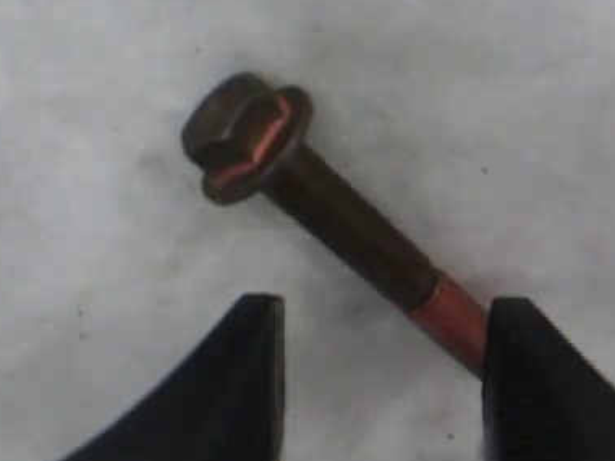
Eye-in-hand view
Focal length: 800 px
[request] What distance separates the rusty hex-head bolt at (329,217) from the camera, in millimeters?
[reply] 112 mm.
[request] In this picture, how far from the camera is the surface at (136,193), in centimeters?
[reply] 12.5 cm.
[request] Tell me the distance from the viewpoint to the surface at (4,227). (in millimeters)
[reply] 126 mm.
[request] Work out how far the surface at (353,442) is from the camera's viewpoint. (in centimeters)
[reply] 15.5 cm.
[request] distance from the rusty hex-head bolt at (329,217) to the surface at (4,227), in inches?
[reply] 2.0 in.
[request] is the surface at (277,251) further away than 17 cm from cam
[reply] No.
